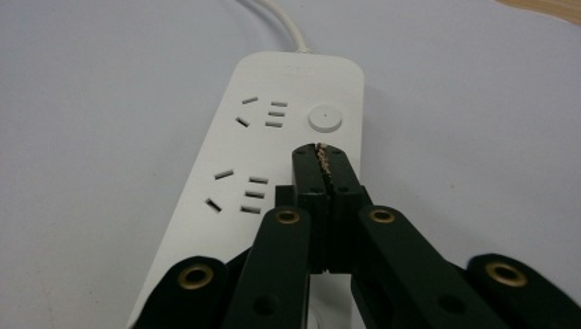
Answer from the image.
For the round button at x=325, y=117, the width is 0.6in.
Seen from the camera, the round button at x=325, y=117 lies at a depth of 5.2in.
